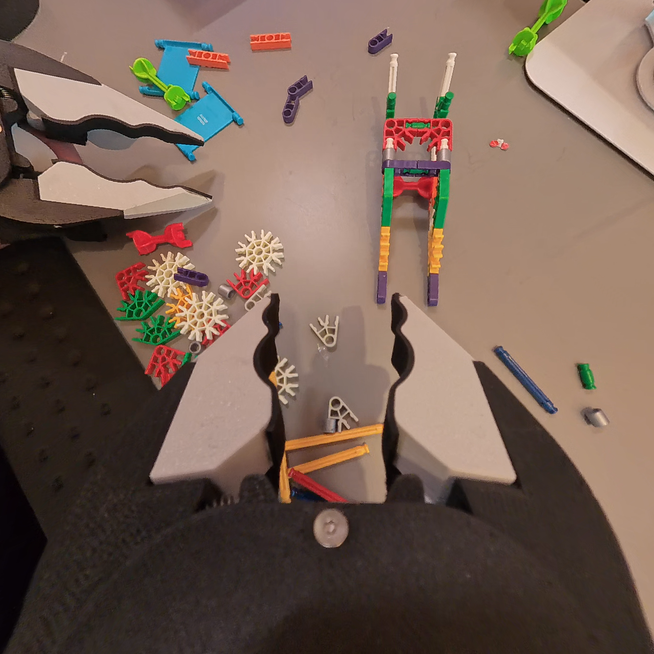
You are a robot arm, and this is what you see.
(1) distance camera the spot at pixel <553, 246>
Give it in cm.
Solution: The depth of the spot at pixel <553, 246> is 22.2 centimeters.
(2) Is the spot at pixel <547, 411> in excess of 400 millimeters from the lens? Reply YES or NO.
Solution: NO
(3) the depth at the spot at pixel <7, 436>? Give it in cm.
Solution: Seen from the camera, the spot at pixel <7, 436> lies at a depth of 20.5 centimeters.
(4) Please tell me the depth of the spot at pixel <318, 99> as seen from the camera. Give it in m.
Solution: The range from the camera to the spot at pixel <318, 99> is 0.263 meters.
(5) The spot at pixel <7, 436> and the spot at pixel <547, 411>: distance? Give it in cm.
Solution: distance from the spot at pixel <7, 436> to the spot at pixel <547, 411> is roughly 36.7 centimeters
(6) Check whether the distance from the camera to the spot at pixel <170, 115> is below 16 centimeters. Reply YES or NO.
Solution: NO
